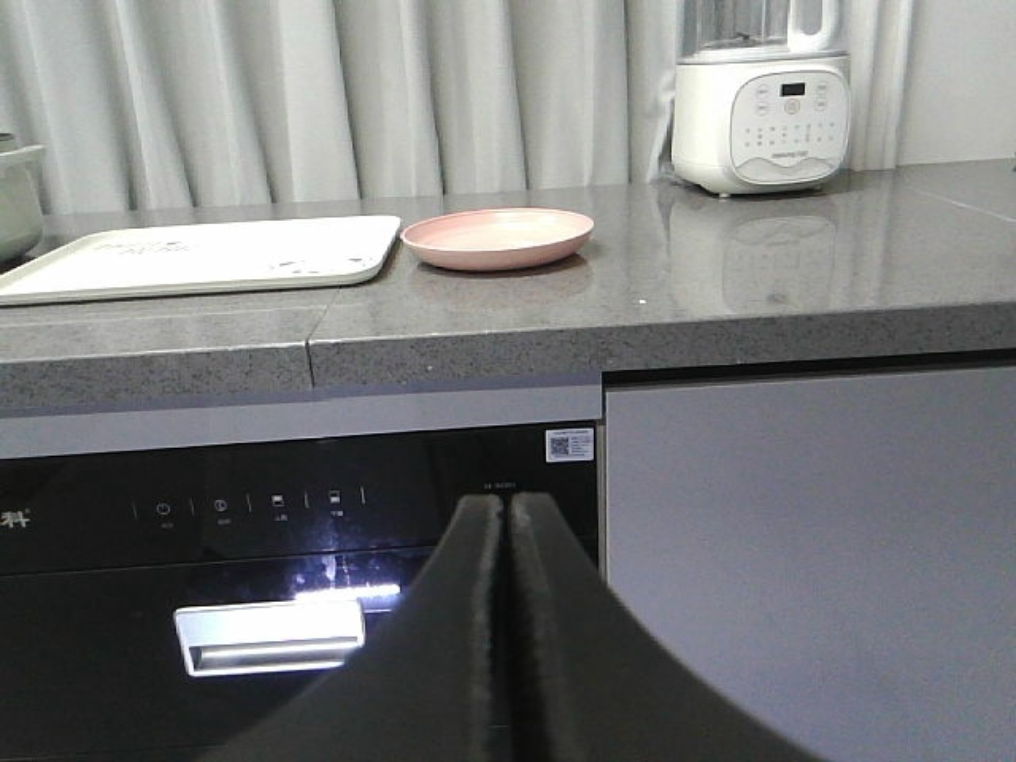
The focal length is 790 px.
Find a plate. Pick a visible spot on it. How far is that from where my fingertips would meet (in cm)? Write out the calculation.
Where the fingertips would meet: at (509, 555), depth ≈ 12.0 cm
Plate: at (478, 234), depth ≈ 87.6 cm
Forward = object depth - fingertip depth = 87.6 - 12.0 = 75.6 cm
Right of the fingertips ≈ -3.3 cm
Down from the fingertips ≈ -16.9 cm
Distance = sqrt(forward^2 + right^2 + down^2) = sqrt(75.6^2 + (-3.3)^2 + (-16.9)^2) = 77.5 cm
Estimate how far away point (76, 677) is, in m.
0.732
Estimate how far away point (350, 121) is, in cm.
117.1
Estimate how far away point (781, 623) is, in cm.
72.7
